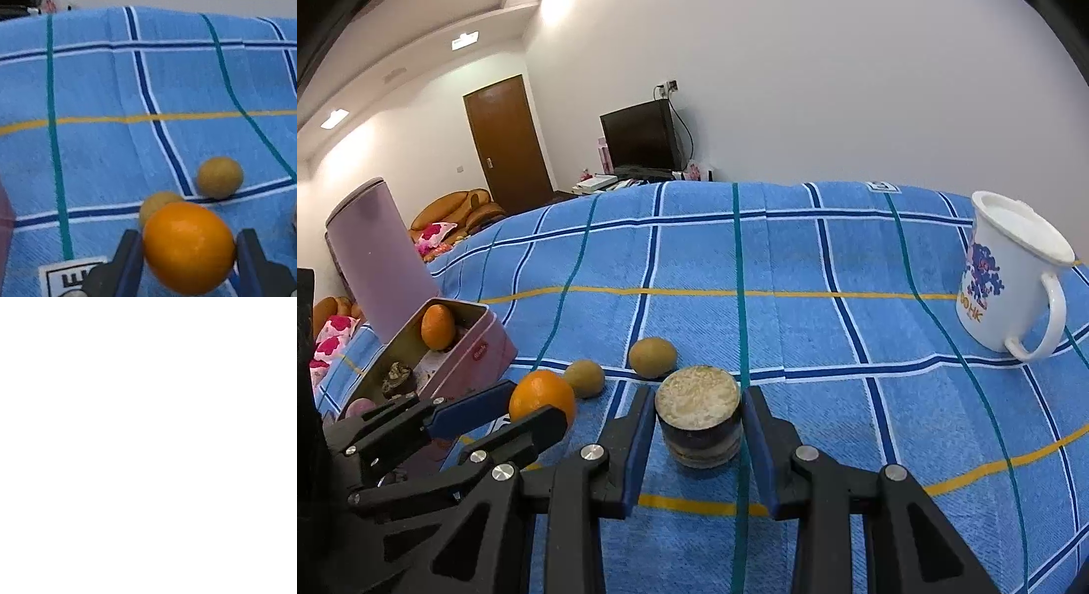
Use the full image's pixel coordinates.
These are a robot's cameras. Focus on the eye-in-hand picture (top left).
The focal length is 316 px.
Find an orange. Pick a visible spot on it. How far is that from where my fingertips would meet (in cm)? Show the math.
Where the fingertips would meet: at (189, 240), depth ≈ 13.1 cm
Orange: at (188, 250), depth ≈ 11.1 cm
Forward = object depth - fingertip depth = 11.1 - 13.1 = -2.0 cm
Right of the fingertips ≈ 0.0 cm
Down from the fingertips ≈ -0.1 cm
Distance = sqrt(forward^2 + right^2 + down^2) = sqrt((-2.0)^2 + 0.0^2 + (-0.1)^2) = 2.0 cm
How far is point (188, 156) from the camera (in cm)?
22.0
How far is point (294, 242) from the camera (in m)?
0.17
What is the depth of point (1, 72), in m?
0.23
